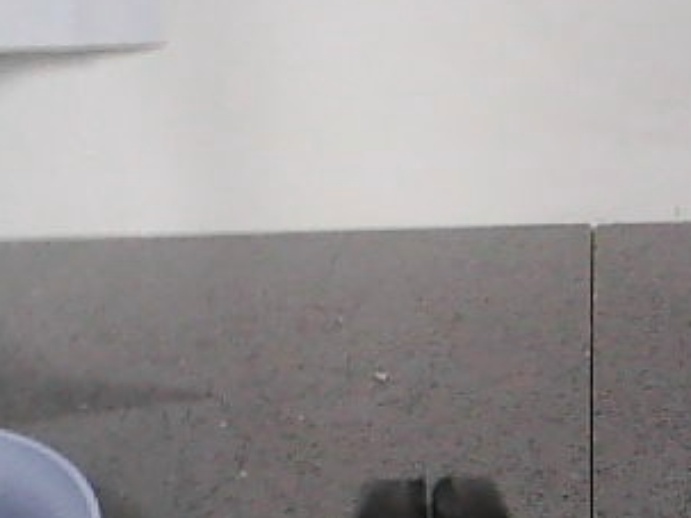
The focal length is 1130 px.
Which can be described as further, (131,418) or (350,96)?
(350,96)

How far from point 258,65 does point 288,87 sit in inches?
0.83

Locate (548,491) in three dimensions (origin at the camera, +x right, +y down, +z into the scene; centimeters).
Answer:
(7.0, 8.0, 38.2)

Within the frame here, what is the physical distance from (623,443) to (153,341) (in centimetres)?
23.7

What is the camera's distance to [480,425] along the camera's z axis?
0.432 metres

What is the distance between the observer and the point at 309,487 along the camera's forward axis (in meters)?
0.399

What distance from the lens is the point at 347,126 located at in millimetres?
655

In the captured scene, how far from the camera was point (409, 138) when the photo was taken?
0.649m

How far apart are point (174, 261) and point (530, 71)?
22.6 centimetres

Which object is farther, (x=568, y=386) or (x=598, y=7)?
(x=598, y=7)

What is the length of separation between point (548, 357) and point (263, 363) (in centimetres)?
12.7

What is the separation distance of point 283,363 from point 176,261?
165mm

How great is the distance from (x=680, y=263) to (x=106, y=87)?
0.345m

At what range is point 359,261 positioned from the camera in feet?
2.050

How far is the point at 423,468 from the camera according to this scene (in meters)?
0.404

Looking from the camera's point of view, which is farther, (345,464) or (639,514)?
(345,464)

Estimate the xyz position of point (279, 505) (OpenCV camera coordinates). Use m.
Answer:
(-0.022, 0.084, 0.389)

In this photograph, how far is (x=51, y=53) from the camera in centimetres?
67.5

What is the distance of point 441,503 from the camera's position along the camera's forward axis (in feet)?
0.360

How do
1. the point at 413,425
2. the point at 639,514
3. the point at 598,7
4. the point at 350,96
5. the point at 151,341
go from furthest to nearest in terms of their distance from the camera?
the point at 350,96
the point at 598,7
the point at 151,341
the point at 413,425
the point at 639,514

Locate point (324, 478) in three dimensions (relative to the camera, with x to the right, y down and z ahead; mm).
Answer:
(-7, 78, 405)

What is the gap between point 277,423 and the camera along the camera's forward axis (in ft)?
1.475

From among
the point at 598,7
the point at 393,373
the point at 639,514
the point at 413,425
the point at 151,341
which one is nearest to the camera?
the point at 639,514
